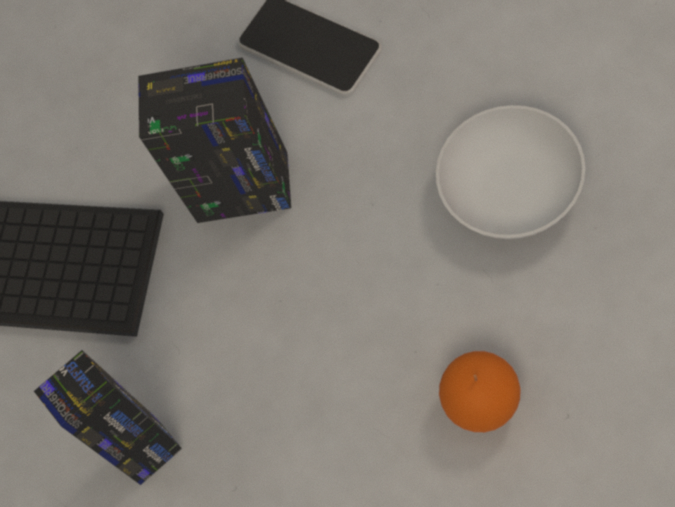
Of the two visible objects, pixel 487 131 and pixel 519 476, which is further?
pixel 487 131

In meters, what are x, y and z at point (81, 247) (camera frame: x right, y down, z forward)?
(-0.252, -0.006, 1.265)

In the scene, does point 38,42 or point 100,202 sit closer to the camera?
point 100,202

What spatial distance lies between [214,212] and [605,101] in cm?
39.3

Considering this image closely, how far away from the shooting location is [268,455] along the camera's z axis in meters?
1.159

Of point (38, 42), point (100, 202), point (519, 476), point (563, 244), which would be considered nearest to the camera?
point (519, 476)

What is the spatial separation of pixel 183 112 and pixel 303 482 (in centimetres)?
34.2

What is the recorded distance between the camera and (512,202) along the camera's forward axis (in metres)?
1.210

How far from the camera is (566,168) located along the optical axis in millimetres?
1201

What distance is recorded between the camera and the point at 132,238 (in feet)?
4.126

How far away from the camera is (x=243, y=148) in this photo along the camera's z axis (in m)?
1.144

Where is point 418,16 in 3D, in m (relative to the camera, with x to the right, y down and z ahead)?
(0.083, -0.243, 1.319)

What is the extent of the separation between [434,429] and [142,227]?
1.157 ft

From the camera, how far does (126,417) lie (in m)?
1.063

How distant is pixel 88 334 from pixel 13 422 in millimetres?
109

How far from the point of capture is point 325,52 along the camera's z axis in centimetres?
131.3

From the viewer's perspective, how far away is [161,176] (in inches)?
51.19
